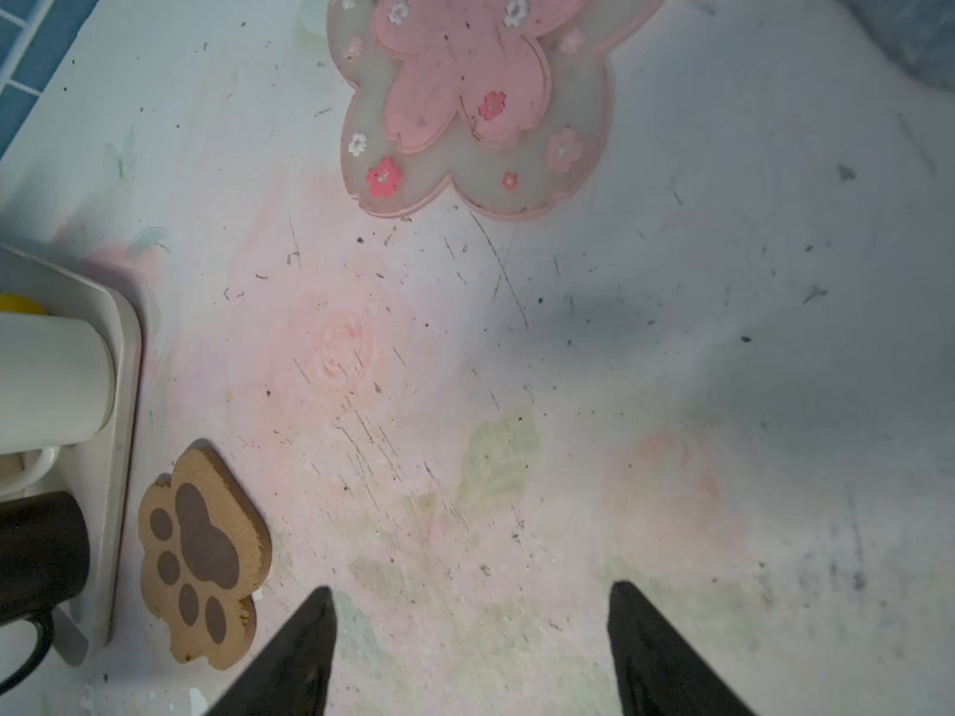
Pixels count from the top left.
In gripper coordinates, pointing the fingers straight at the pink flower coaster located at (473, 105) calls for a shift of 0.3 cm to the right and 10.5 cm up.
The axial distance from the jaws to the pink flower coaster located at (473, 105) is 13.5 cm.
